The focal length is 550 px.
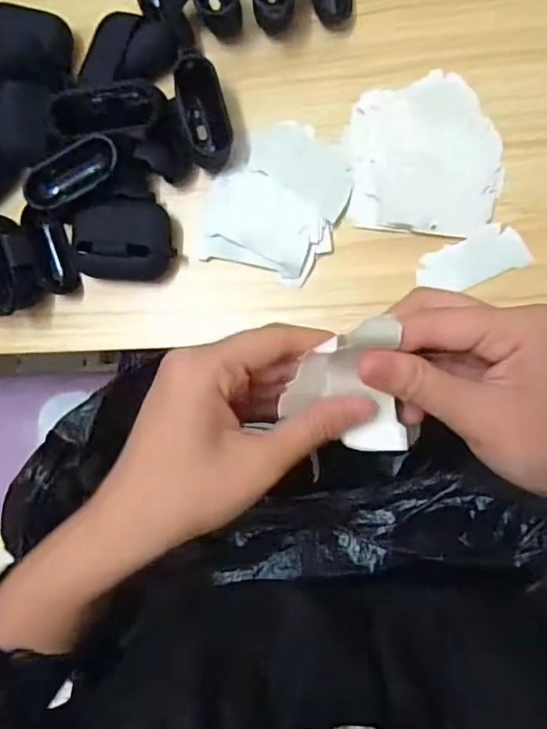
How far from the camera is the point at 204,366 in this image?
21.4 centimetres

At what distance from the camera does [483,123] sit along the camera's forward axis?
351 millimetres

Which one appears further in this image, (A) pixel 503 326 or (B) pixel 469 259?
(B) pixel 469 259

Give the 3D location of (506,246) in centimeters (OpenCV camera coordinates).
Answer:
(14.7, -7.5, 35.0)

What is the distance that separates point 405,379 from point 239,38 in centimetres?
28.2

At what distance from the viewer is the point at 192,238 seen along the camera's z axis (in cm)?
37.3

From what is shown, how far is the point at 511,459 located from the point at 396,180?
0.210m

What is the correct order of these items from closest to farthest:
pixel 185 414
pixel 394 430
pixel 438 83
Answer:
pixel 185 414 < pixel 394 430 < pixel 438 83

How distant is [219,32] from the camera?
37.4 centimetres

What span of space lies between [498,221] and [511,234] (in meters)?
0.012

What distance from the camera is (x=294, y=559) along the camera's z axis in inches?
12.93

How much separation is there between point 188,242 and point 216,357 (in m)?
0.178

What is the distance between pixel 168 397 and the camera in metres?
0.210

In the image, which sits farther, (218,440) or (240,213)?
(240,213)

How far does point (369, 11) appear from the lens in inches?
14.40

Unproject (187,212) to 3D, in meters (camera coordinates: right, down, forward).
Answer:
(-0.058, -0.102, 0.373)

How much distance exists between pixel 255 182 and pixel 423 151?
0.357ft

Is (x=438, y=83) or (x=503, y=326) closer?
(x=503, y=326)

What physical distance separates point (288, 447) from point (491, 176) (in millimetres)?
237

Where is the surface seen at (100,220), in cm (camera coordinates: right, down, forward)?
(-11.0, -9.1, 35.0)

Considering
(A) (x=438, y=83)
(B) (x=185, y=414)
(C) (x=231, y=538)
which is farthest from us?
(A) (x=438, y=83)

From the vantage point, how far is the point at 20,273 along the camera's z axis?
0.360m

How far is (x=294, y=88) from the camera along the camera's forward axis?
0.370 meters
